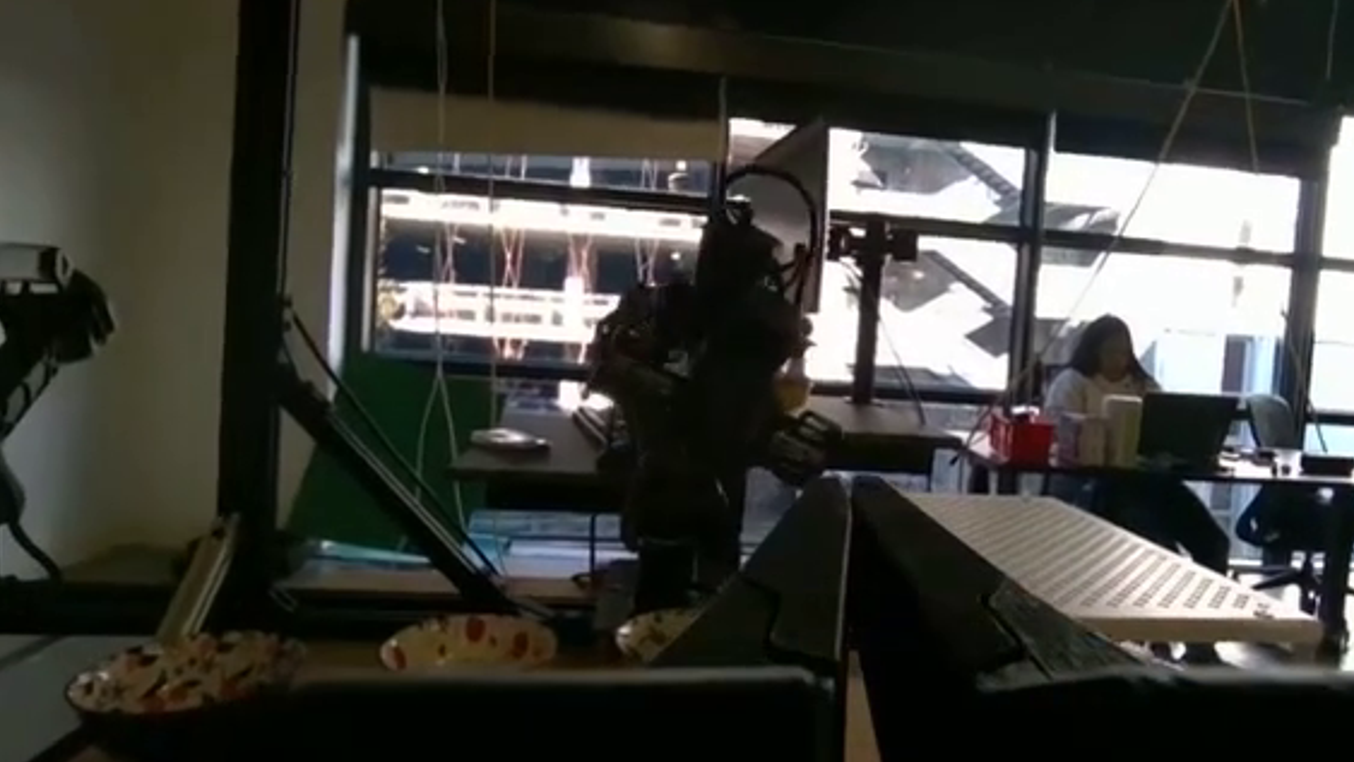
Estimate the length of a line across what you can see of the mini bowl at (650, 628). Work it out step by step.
Physical size ≈ 5.7 cm
Opposite edges: (623, 655), (675, 608)
Size in the image = √((675 - 623)² + (655 - 608)²) = 70 px
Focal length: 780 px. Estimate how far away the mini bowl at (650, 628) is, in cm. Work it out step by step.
Depth = focal length · physical size / size in the image = 780 · 5.7 / 70 = 63.5 cm
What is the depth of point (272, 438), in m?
0.659
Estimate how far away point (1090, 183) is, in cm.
346.7
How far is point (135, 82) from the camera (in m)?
2.482
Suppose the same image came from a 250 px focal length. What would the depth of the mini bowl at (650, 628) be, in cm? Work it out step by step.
Depth = focal length · physical size / size in the image = 250 · 5.7 / 70 = 20.4 cm
